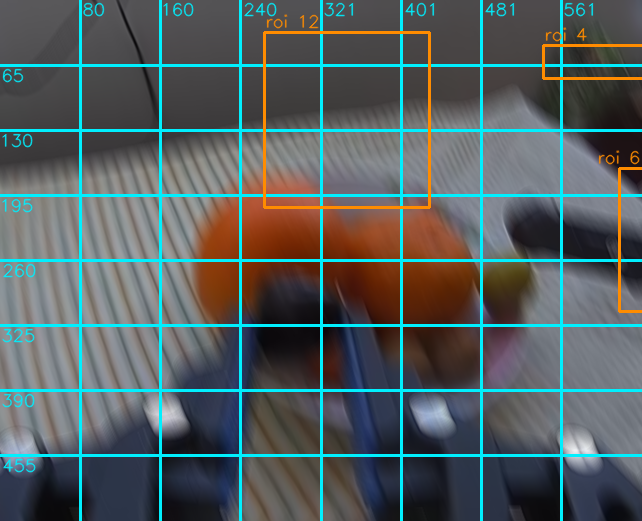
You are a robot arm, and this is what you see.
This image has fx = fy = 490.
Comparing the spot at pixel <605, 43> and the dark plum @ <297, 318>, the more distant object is the spot at pixel <605, 43>.
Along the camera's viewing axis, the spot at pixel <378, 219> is 0.25 m out.
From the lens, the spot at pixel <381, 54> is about 0.62 m away.
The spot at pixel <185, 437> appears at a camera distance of 0.08 m.
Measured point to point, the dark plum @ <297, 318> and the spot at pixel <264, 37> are 0.50 m apart.
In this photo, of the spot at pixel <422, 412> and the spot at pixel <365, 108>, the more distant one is the spot at pixel <365, 108>.
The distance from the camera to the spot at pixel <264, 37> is 0.52 m.
